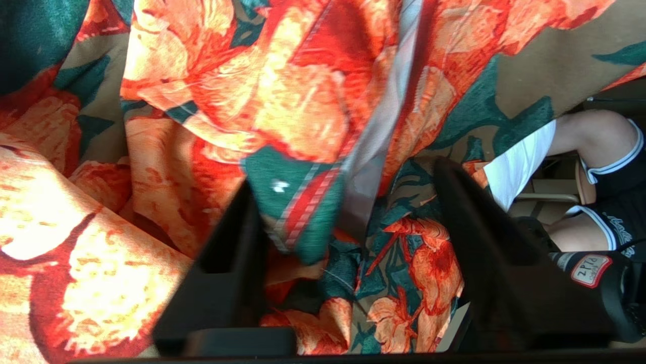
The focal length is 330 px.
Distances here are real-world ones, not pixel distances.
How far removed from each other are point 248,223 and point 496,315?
0.230 ft

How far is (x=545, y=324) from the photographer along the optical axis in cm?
6.6

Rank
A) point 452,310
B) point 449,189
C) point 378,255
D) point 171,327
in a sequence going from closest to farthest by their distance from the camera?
point 171,327 < point 449,189 < point 378,255 < point 452,310

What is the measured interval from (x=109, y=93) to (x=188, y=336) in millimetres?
110

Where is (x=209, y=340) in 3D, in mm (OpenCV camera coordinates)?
(-23, 31, 66)

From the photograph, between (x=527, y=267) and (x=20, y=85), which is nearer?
(x=527, y=267)

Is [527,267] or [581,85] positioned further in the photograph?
[581,85]

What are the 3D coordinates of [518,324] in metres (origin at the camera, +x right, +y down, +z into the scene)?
(0.043, 0.030, 0.071)

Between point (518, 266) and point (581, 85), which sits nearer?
point (518, 266)

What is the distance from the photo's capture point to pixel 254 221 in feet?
0.311

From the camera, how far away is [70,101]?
0.126 meters

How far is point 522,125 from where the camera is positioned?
0.142m

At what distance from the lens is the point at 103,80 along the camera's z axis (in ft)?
0.423

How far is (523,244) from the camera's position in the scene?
0.085 meters

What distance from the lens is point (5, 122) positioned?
0.114 m

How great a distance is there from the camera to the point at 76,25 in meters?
0.120

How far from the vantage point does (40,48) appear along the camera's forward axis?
11.6 cm

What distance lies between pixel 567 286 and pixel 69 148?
0.166 metres

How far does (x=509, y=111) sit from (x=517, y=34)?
33 mm

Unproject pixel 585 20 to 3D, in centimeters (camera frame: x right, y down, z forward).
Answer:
(9.0, -5.7, 11.0)

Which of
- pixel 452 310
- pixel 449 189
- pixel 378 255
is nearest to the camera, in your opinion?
pixel 449 189

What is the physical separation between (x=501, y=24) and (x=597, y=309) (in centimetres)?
9.3

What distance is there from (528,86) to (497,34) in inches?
1.12
